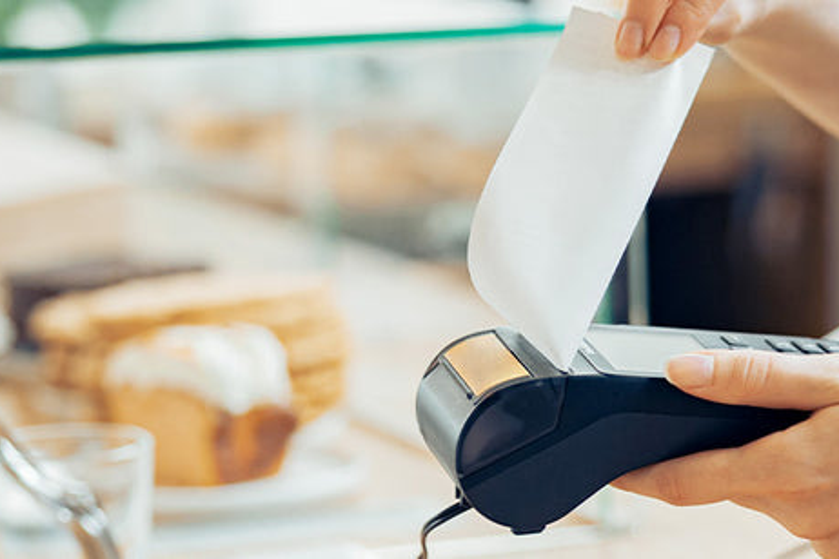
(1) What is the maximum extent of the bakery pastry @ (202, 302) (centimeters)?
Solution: 15.4cm
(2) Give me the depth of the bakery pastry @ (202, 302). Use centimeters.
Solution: 129.0cm
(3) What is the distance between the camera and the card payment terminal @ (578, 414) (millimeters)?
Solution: 879mm
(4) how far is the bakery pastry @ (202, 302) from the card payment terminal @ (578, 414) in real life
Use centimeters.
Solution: 45.7cm
